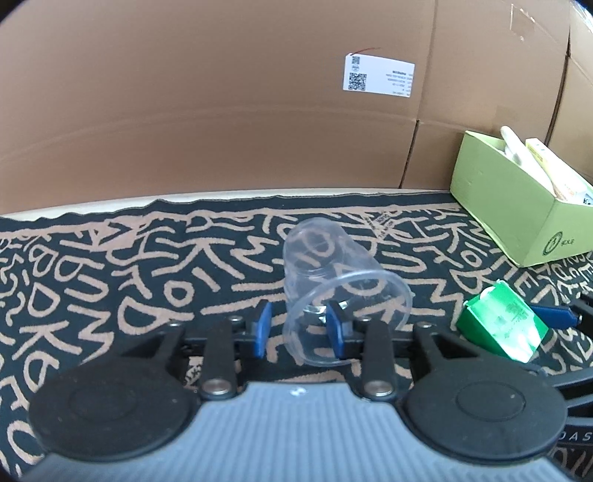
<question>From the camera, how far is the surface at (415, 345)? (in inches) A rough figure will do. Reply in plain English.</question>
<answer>Relative to the camera, the surface at (415, 345) sits at a depth of 3 inches.</answer>
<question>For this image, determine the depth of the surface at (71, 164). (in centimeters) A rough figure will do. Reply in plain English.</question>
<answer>The surface at (71, 164) is at a depth of 22 centimeters.</answer>
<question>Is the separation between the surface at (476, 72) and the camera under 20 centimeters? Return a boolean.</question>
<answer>false</answer>
